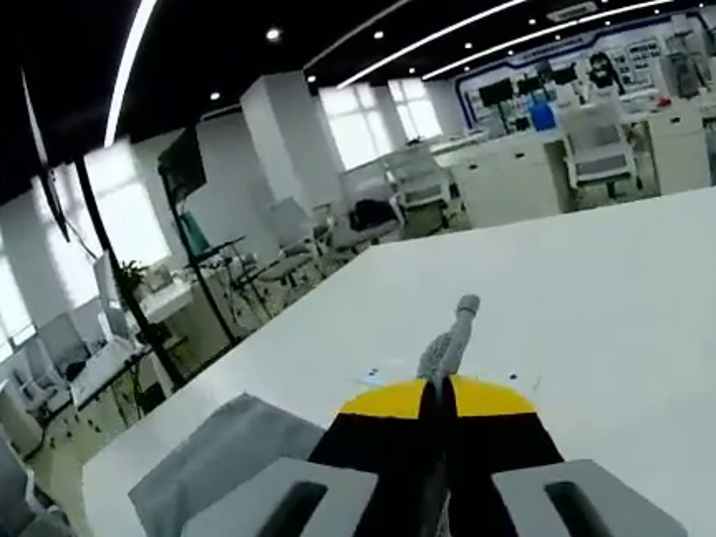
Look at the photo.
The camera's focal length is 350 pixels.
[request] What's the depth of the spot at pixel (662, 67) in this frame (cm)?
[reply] 175.7 centimetres from the camera.
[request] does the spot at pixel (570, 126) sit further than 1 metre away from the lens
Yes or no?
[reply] Yes.
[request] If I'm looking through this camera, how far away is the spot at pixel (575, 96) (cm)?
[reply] Approximately 235.4 centimetres.
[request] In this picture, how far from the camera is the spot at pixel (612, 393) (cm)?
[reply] It's 28.8 centimetres away.
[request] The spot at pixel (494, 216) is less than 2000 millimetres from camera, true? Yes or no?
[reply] No.
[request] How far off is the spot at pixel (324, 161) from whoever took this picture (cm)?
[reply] That's 481.1 centimetres.
